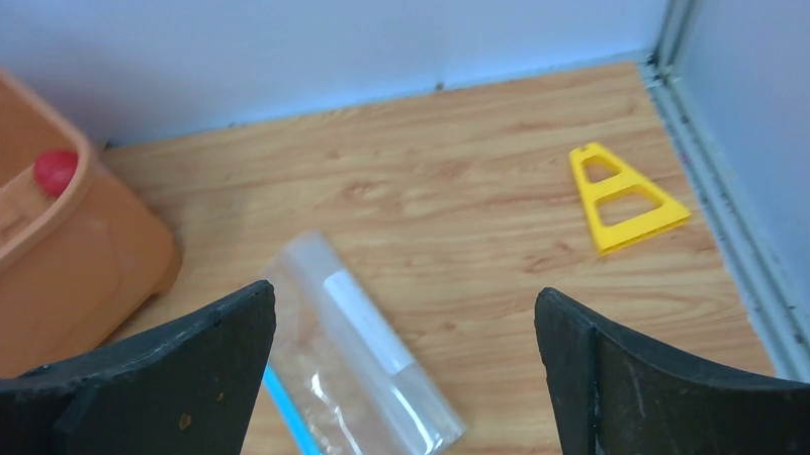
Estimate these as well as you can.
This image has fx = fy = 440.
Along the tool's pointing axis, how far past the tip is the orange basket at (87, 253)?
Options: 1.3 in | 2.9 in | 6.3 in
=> 6.3 in
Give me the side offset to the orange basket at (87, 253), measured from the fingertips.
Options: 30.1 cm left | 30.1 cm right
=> 30.1 cm left
